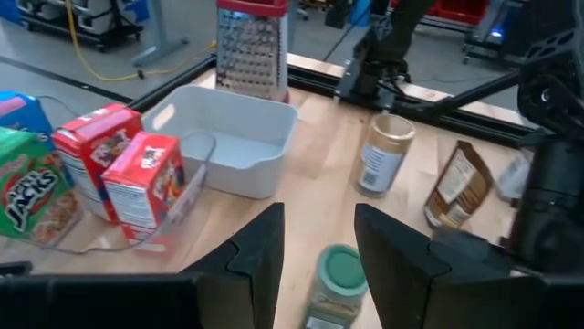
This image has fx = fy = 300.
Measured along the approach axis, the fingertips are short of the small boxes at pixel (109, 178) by 135 millimetres.
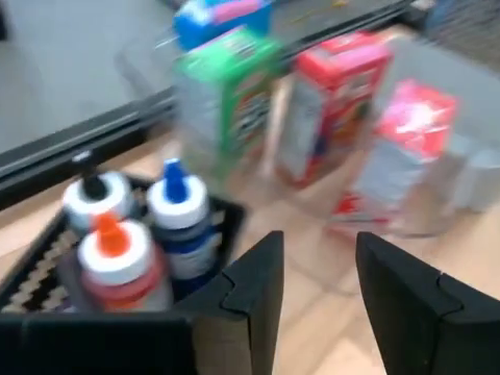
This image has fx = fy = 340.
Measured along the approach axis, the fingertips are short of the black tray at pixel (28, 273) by 62 millimetres.
